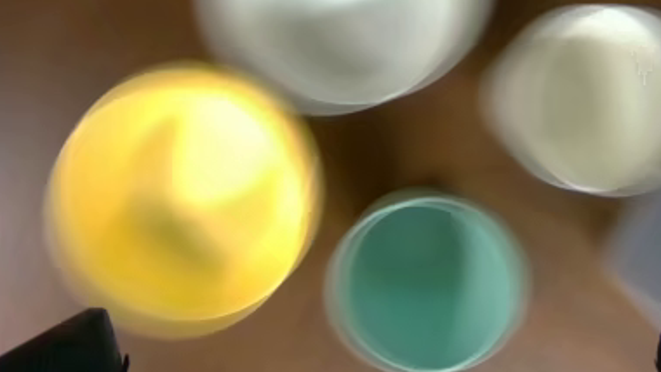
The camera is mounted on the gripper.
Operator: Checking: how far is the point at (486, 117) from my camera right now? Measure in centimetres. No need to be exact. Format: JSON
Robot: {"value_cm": 30}
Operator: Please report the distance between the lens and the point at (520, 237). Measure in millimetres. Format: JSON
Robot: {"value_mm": 315}
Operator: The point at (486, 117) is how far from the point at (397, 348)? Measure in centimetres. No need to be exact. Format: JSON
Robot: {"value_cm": 13}
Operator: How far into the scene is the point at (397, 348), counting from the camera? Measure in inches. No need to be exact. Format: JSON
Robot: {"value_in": 10}
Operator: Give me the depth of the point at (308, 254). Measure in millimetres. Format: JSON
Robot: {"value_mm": 324}
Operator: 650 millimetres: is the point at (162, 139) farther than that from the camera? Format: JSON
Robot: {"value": false}
